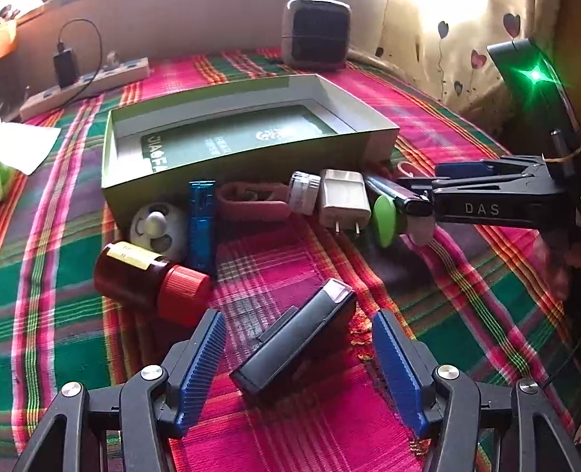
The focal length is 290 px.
Q1. Depth to the point at column 167, row 248, please. Reply in plain English.
A1. Relative to the camera, the point at column 167, row 248 sits at a depth of 0.155 metres.

Q2. Depth to the point at column 74, row 105, please. Reply in plain English.
A2. Relative to the camera, the point at column 74, row 105 sits at a depth of 0.346 metres.

Q3. Depth to the point at column 94, row 270, please. Reply in plain English.
A3. Relative to the camera, the point at column 94, row 270 sits at a depth of 0.122 metres.

Q4. Depth to the point at column 275, row 220, please. Reply in plain English.
A4. Relative to the camera, the point at column 275, row 220 sits at a depth of 0.194 metres.

Q5. Depth to the point at column 358, row 393, please. Reply in plain English.
A5. Relative to the camera, the point at column 358, row 393 sits at a depth of 0.123 metres.

